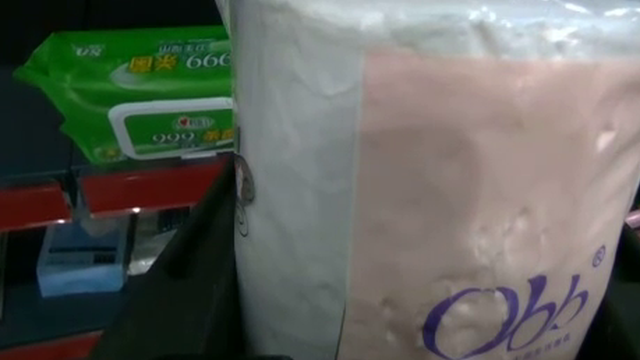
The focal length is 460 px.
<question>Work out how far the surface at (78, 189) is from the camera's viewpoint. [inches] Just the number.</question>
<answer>15.7</answer>
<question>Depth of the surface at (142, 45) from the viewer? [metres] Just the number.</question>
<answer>0.340</answer>
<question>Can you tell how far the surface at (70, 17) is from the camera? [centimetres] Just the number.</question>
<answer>49.6</answer>
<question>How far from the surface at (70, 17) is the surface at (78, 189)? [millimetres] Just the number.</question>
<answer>213</answer>
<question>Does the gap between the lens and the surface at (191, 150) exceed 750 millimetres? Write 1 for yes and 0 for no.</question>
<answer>0</answer>
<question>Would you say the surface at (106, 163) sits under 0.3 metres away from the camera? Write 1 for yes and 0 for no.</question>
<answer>0</answer>
